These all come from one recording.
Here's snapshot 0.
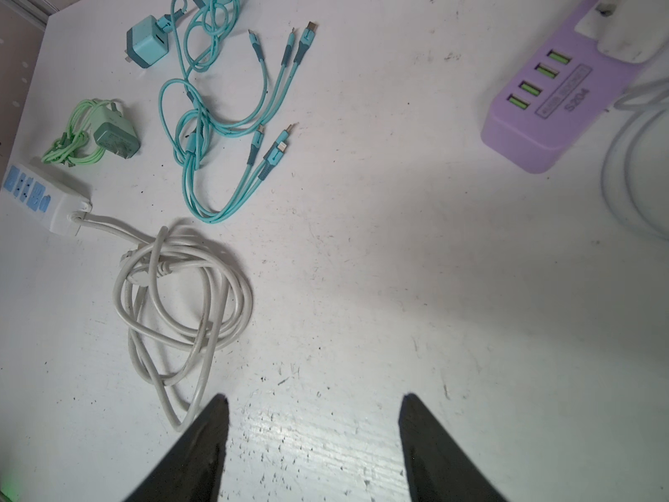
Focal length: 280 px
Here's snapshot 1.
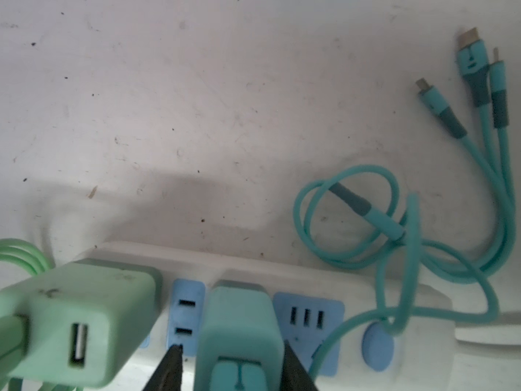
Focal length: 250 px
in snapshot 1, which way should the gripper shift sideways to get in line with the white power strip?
Right.
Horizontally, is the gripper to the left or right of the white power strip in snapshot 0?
Right.
